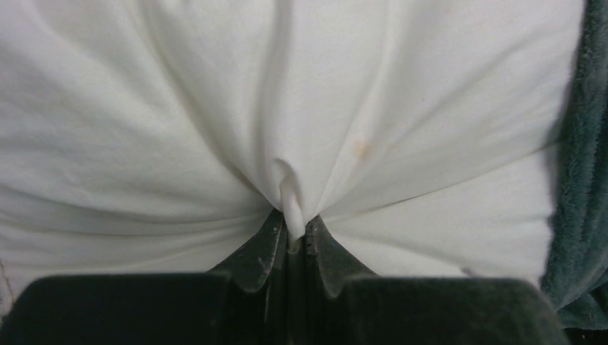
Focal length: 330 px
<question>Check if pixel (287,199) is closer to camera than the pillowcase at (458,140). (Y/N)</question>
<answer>Y.</answer>
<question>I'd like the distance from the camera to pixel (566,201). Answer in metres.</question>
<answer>0.179</answer>
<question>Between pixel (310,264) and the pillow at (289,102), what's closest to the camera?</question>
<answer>pixel (310,264)</answer>
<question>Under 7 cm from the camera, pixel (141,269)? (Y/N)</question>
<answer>N.</answer>
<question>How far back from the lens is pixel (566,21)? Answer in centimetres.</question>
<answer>15.9</answer>
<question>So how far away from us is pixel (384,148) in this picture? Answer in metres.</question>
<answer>0.138</answer>
